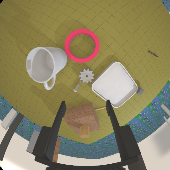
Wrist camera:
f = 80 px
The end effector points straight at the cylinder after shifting 1.0 cm left and 16.1 cm down.
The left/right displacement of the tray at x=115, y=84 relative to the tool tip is 10.4 cm right.
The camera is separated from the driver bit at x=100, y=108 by 31.1 cm.
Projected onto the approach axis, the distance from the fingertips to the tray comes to 13.0 cm.
